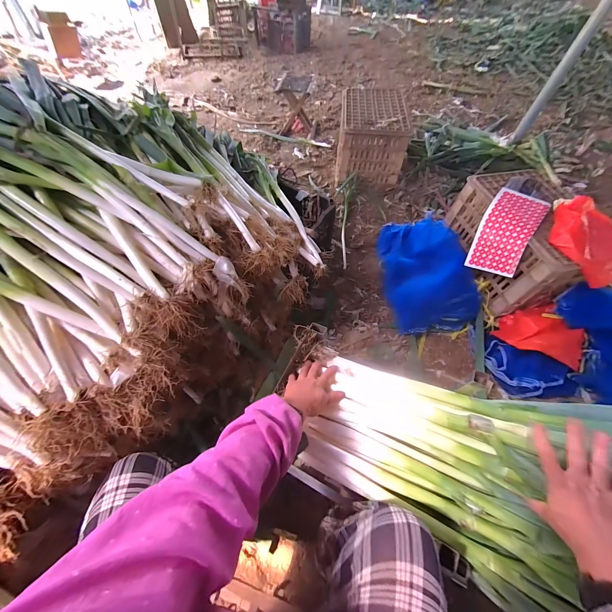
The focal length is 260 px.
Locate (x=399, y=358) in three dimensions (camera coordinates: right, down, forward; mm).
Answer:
(332, 186, 931)

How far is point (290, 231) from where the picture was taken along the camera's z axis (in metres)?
0.83

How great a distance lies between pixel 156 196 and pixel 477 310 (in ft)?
3.56

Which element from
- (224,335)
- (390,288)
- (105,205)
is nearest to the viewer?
(105,205)

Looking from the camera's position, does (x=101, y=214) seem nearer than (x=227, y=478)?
No

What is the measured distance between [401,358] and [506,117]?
2.13 m

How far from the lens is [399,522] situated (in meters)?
0.34

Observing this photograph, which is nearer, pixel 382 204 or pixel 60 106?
pixel 60 106

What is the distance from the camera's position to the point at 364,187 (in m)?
1.40

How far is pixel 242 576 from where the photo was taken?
650mm

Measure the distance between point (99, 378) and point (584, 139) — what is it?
2.84 metres

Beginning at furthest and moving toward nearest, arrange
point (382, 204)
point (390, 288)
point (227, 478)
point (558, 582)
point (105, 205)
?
point (382, 204)
point (390, 288)
point (105, 205)
point (558, 582)
point (227, 478)

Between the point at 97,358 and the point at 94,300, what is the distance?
12.1cm

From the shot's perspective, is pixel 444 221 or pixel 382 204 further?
pixel 382 204

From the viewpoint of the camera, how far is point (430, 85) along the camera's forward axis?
2.15 meters

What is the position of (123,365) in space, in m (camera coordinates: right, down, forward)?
(-0.381, 0.123, 0.549)

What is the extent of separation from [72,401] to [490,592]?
78.2 cm

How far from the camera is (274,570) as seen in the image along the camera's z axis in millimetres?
665

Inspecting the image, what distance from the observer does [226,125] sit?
70.32 inches

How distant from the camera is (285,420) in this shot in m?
0.41

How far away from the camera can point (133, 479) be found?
0.37m

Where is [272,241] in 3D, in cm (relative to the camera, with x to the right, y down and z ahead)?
(-9.4, -18.1, 73.8)

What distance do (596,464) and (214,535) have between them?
0.51 m
